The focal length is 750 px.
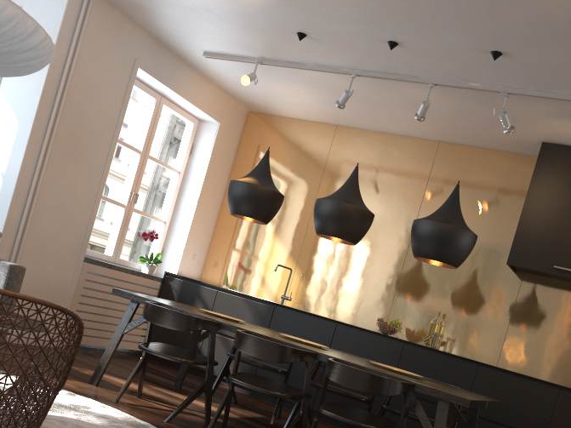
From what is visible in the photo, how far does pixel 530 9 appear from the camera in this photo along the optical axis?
430 centimetres

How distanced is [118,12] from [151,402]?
3185 millimetres

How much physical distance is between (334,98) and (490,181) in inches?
63.6

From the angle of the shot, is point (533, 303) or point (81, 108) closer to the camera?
point (81, 108)

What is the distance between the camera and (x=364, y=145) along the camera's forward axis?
7.63 metres

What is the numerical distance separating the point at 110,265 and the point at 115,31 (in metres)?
1.98

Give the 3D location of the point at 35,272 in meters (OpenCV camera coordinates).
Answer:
(-1.99, 0.46, 5.90)

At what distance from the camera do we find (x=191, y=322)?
4.52 meters

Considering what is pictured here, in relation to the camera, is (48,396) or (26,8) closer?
(48,396)

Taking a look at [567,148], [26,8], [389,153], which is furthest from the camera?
[389,153]

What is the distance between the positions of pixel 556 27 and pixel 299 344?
2330mm

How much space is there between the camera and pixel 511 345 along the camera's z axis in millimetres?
6604

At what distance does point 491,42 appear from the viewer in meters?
4.85

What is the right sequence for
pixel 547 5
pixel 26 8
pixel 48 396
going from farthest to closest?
pixel 26 8 > pixel 547 5 > pixel 48 396

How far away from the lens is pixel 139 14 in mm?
6174

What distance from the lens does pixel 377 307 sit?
718 centimetres

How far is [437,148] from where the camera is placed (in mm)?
7309

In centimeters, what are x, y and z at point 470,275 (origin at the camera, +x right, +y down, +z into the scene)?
(167, 56, 690)

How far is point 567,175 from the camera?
6305 millimetres

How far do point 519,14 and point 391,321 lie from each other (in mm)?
3027

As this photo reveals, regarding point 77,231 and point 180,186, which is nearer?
point 77,231

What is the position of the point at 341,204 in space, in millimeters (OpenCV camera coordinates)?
(363, -56, 4959)

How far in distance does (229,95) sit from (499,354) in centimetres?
368
